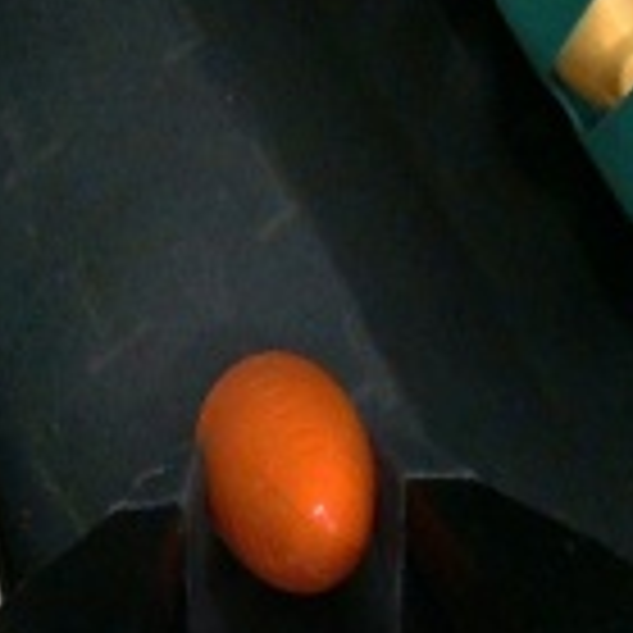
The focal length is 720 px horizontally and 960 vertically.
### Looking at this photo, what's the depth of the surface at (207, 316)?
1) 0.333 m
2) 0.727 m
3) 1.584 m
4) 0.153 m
4) 0.153 m

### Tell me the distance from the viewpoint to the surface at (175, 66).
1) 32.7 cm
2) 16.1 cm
2) 16.1 cm

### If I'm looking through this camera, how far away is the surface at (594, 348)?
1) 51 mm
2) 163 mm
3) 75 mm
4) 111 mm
2) 163 mm

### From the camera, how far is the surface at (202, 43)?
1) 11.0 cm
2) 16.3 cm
2) 16.3 cm

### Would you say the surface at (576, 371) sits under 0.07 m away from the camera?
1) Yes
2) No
2) No

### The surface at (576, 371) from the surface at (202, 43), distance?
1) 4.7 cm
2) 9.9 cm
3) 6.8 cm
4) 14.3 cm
2) 9.9 cm

